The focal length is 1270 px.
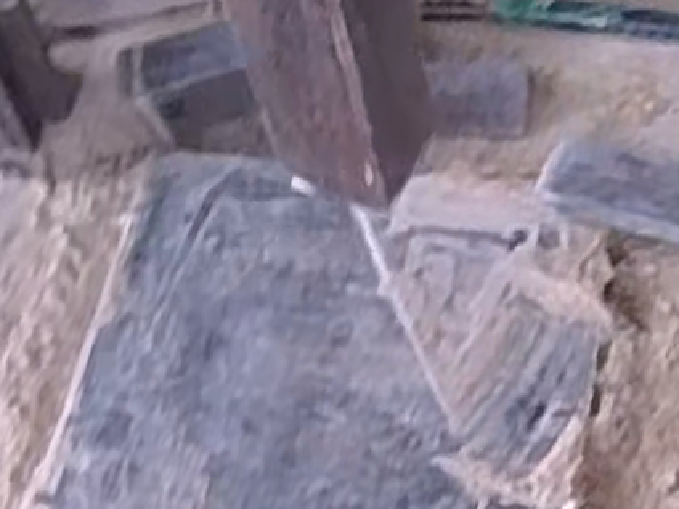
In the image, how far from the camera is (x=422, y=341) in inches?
24.94

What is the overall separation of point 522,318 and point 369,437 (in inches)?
3.90

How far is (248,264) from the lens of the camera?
2.190 feet

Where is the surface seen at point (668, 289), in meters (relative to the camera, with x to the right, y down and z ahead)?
(0.172, 0.018, 0.652)

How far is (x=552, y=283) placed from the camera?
2.104ft

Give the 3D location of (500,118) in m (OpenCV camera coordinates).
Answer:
(0.091, -0.076, 0.717)

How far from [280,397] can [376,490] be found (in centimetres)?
6.9

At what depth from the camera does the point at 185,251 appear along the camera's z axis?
67.7 cm

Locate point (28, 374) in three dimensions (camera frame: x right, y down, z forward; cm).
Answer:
(-15.6, 6.1, 65.4)

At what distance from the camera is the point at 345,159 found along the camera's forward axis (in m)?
0.398

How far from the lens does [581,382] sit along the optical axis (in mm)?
616

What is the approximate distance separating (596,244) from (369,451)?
0.159m

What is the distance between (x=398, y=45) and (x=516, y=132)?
34.4 cm

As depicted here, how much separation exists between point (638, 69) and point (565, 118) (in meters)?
0.057

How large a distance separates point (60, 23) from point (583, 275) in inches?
14.09

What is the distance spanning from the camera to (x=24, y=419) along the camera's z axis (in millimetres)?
638

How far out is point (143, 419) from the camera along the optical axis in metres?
0.623

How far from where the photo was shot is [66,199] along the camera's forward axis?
0.712 m
